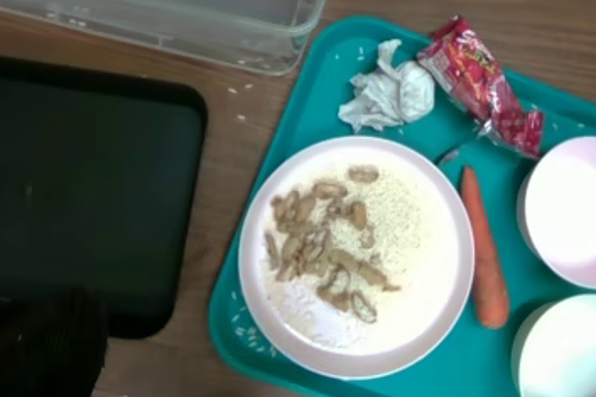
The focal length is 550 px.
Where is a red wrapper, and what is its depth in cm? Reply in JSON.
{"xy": [458, 61], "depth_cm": 45.8}
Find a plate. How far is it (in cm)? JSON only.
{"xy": [431, 298], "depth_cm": 44.4}
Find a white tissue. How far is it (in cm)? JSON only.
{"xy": [394, 92], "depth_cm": 44.6}
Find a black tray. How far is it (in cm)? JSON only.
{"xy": [12, 164], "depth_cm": 42.1}
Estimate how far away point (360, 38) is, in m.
0.479
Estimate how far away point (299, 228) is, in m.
0.433
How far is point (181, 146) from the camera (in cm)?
44.3
